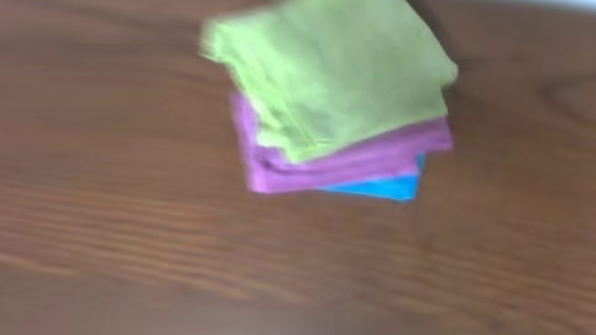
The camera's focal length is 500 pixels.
Need depth of the spot at (294, 37) from the camera. [cm] Digits only. -> 40
I want to know how far the spot at (36, 125) is from the camera. [cm] Digits only. -> 55
How far does the camera sit from the spot at (437, 221)? [cm] Digits only. -> 48
What is the distance between the camera and the spot at (230, 283)? [cm] Digits only. -> 48
Distance from camera to the spot at (111, 115): does it exceed 20 cm? -> yes
What's the depth of the spot at (235, 94) in this frame? [cm] Digits only. -> 54
The spot at (235, 94) is how far from the spot at (230, 283)? [cm] Digits only. -> 19
If I'm looking through this camera, how far away is the spot at (550, 3)? [cm] Digits only. -> 53
